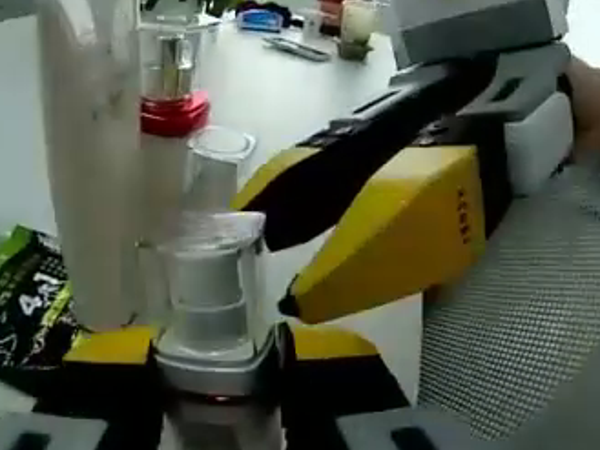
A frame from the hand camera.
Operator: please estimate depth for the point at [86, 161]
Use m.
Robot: about 0.105m
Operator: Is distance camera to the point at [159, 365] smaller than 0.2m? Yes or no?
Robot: yes
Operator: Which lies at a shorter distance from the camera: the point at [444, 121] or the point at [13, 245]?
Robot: the point at [444, 121]
